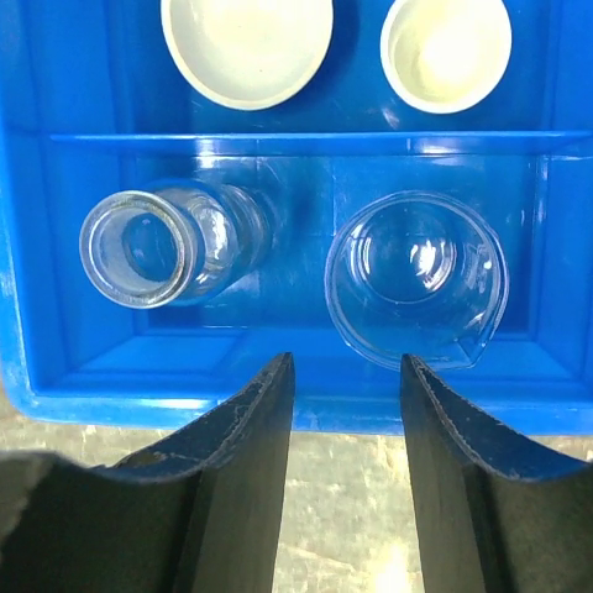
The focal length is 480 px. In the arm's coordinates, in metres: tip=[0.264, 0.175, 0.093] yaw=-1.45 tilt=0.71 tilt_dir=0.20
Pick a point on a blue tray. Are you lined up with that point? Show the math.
Blue tray: pixel (82, 111)
Where the gripper would land if lowered straight down: (355, 331)
Offset right in the picture ≈ -0.098 m
Offset up in the picture ≈ 0.083 m
Picture right, in the arm's axes = (cos(yaw), sin(yaw)) = (cos(-1.45), sin(-1.45)) = (0.121, -0.993)
Picture up, in the arm's axes = (-sin(yaw), cos(yaw)) = (0.993, 0.121)
Move = offset right × picture right + offset up × picture up = -0.098 × (0.121, -0.993) + 0.083 × (0.993, 0.121) = (0.071, 0.107) m
New position = tip + move = (0.264, 0.175) + (0.071, 0.107) = (0.335, 0.282) m
Length of the move = √(0.071² + 0.107²) = 0.128 m
Lined up (within 0.02 m)? 0.128 ≥ 0.02, so no
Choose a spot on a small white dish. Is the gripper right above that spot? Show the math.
Small white dish: pixel (247, 52)
Where the gripper would land if lowered straight down: (355, 331)
Offset right in the picture ≈ -0.044 m
Offset up in the picture ≈ 0.111 m
Picture right, in the arm's axes = (cos(yaw), sin(yaw)) = (cos(-1.45), sin(-1.45)) = (0.121, -0.993)
Picture up, in the arm's axes = (-sin(yaw), cos(yaw)) = (0.993, 0.121)
Move = offset right × picture right + offset up × picture up = -0.044 × (0.121, -0.993) + 0.111 × (0.993, 0.121) = (0.105, 0.057) m
New position = tip + move = (0.264, 0.175) + (0.105, 0.057) = (0.369, 0.232) m
Length of the move = √(0.105² + 0.057²) = 0.119 m
Lined up (within 0.02 m)? 0.119 ≥ 0.02, so no
